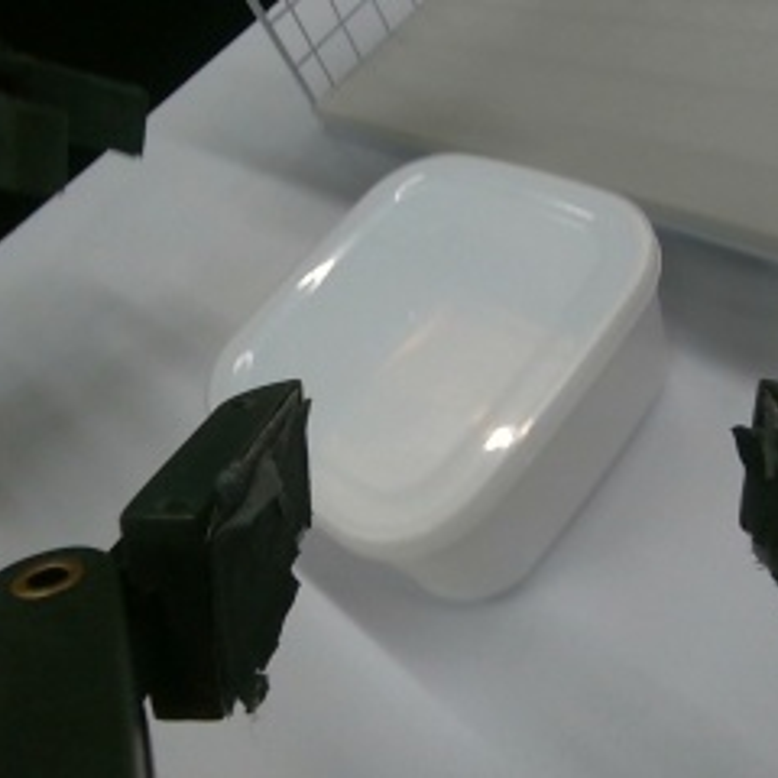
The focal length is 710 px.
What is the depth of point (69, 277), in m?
0.41
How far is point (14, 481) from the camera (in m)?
0.33
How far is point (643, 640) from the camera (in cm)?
19.8
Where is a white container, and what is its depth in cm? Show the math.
Pixel: (461, 319)
Endpoints: (319, 522), (615, 199)
Apparent span = √((615 - 319)² + (522 - 199)²) = 438 px
Actual span ≈ 12.3 cm
Depth = focal length × actual span / apparent span = 710 × 12.3 / 438 = 19.9 cm
